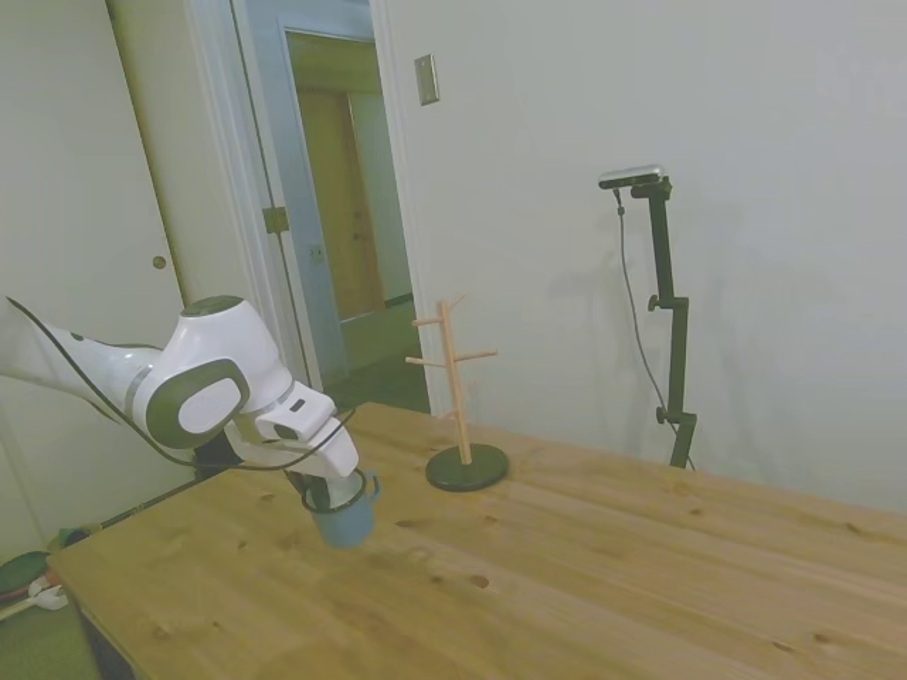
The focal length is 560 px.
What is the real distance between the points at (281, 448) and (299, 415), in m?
0.086
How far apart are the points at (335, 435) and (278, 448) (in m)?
0.094
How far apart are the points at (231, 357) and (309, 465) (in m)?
0.186
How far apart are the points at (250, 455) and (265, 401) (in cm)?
15.0
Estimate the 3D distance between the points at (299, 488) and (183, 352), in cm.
28.1
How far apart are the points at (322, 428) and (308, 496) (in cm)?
15.8
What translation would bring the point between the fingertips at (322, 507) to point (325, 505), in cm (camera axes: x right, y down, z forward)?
0.6, -0.6, -0.7
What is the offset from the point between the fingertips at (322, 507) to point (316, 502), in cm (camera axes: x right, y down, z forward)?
-0.1, -1.6, -2.7
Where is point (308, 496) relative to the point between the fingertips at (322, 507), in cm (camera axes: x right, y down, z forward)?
-1.4, -2.3, -2.5
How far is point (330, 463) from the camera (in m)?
0.682
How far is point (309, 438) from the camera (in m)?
0.666
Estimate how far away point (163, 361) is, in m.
0.587
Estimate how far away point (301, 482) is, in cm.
76.5
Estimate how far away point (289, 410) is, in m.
0.671
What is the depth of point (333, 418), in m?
0.694
